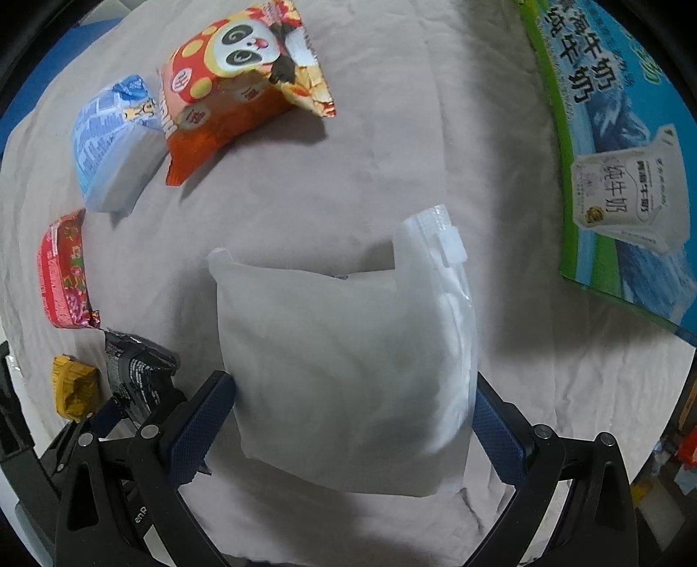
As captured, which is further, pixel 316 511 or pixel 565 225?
pixel 316 511

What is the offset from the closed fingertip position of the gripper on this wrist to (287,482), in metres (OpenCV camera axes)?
(-0.042, 0.091, 0.017)

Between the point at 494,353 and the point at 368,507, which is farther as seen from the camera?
the point at 368,507

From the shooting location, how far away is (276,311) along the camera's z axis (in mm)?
103

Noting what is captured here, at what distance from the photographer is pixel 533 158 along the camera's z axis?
10.2 cm

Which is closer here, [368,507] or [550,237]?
[550,237]

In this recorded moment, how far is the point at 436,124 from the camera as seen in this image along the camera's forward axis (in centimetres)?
10.4

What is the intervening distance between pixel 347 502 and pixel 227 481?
0.090 metres

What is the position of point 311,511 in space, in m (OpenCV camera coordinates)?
(-0.028, 0.167, 0.155)

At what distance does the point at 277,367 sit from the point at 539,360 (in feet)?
0.467

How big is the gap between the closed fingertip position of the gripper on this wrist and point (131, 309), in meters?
0.145

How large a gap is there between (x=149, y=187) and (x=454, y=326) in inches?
6.89

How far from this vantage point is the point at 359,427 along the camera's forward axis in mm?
99

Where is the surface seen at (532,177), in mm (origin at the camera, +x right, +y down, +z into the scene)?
(94, -59, 105)

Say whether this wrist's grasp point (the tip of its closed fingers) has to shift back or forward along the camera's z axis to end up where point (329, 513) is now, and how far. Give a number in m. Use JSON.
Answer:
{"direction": "forward", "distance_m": 0.027}

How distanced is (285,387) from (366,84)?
0.481 ft

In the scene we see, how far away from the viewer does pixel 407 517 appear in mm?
155

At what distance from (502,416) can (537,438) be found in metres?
0.017

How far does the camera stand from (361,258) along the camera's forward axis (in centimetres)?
11.9

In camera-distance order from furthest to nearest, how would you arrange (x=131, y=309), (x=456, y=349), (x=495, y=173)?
(x=131, y=309) → (x=495, y=173) → (x=456, y=349)

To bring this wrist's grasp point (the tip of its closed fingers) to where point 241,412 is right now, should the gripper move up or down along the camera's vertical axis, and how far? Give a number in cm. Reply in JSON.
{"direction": "down", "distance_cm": 2.1}

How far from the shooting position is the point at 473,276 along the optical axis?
118 millimetres

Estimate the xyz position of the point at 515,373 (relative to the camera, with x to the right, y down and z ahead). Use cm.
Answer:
(9.5, 4.5, 12.7)

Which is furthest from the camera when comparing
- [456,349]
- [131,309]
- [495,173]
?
[131,309]

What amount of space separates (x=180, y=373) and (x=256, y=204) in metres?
0.114

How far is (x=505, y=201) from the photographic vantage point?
0.358ft

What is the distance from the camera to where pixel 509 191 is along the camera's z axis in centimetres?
10.8
